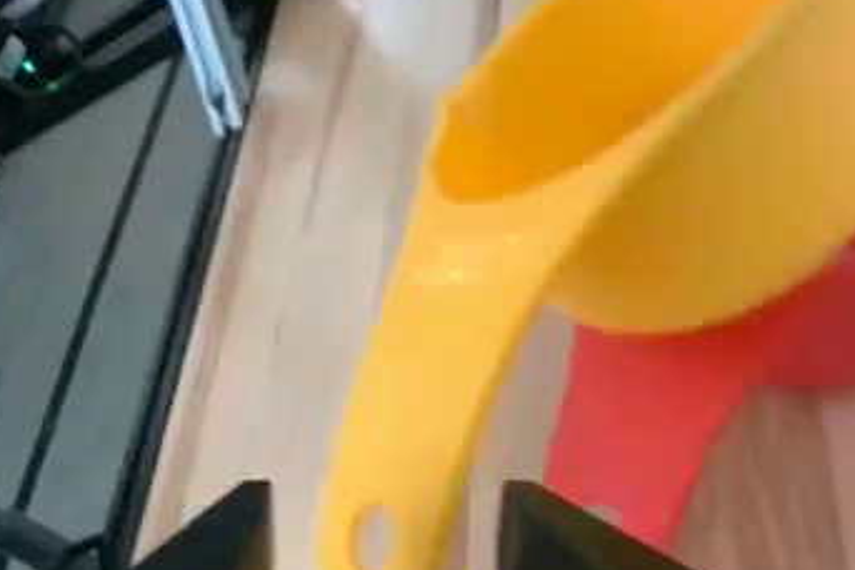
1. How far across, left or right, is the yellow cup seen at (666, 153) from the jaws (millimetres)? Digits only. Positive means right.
+39
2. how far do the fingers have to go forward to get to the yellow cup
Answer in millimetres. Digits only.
23
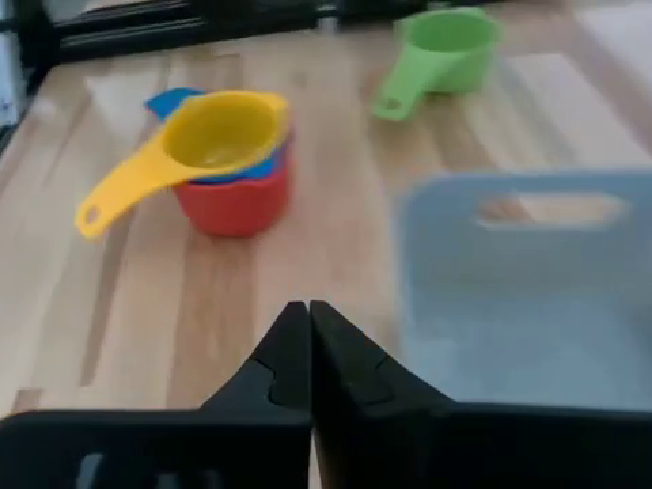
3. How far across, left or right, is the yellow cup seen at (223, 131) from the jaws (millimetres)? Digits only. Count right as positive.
-39
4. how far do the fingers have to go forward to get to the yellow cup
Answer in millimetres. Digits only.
209
